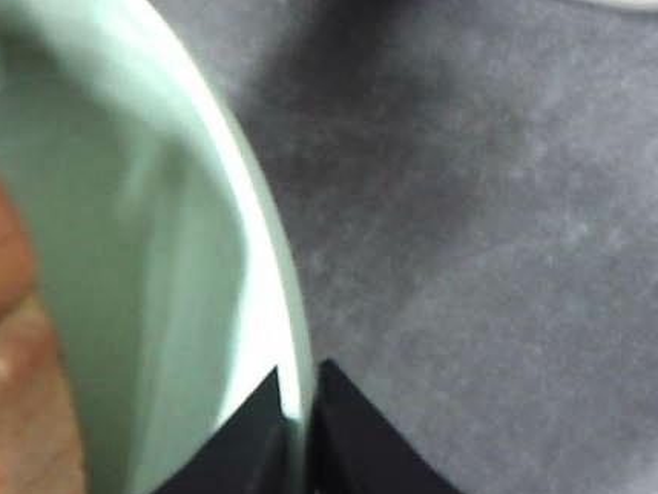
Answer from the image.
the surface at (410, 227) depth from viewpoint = 244 mm
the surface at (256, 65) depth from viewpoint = 295 mm
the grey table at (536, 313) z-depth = 226 mm
